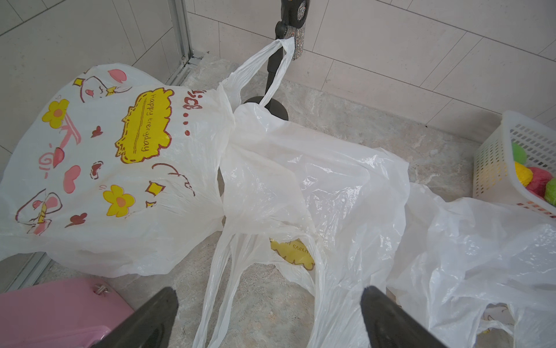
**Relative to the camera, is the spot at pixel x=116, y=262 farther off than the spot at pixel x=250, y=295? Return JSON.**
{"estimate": false}

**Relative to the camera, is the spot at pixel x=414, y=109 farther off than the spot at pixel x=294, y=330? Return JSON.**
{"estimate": true}

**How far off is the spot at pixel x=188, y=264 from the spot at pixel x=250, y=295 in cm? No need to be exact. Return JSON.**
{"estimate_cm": 10}

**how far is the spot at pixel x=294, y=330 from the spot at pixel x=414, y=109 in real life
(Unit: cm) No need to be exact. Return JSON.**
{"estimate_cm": 61}

